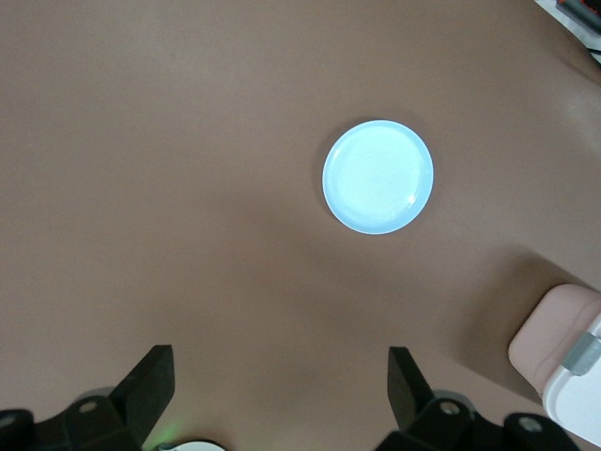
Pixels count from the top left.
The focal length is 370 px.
**Question:** the depth at the surface at x=18, y=85? (Unit: millimetres) Leave out the unit.
**Answer:** 536

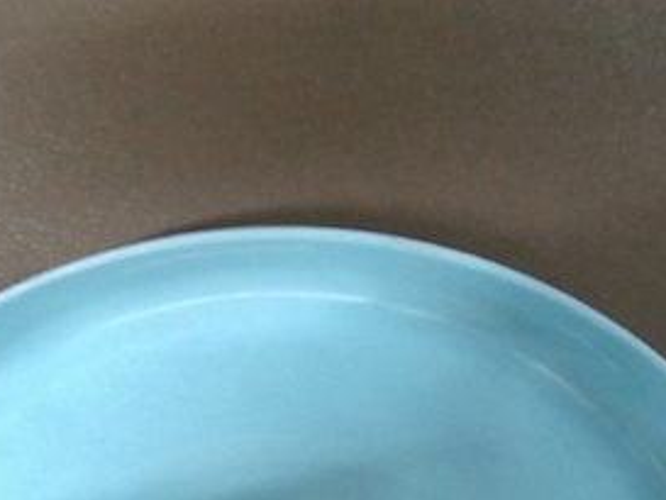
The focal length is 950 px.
**Question:** the depth at the surface at x=340, y=440? (Unit: millimetres) Leave out the unit.
**Answer:** 152

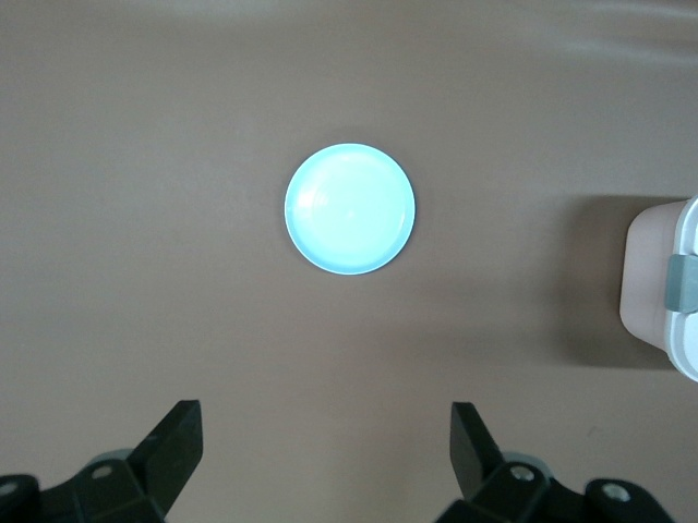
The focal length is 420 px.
**Question:** the depth at the surface at x=214, y=254? (Unit: millimetres) Leave out the unit.
**Answer:** 629

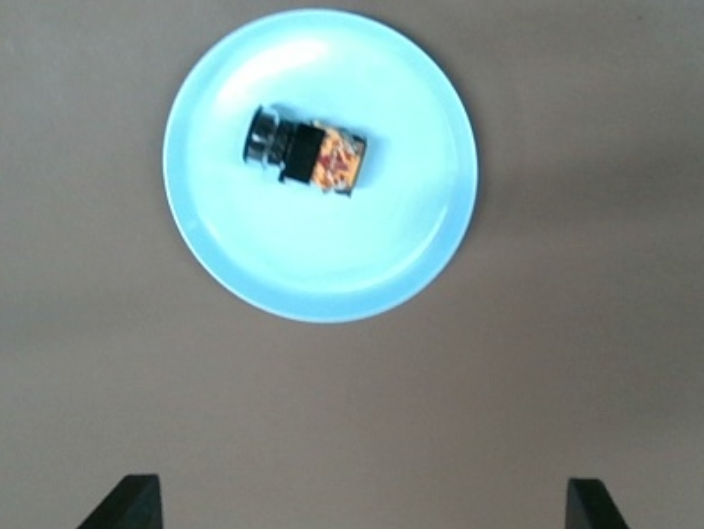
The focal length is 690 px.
**Question:** the depth at the surface at x=75, y=428? (Unit: millimetres) Leave out the unit.
**Answer:** 499

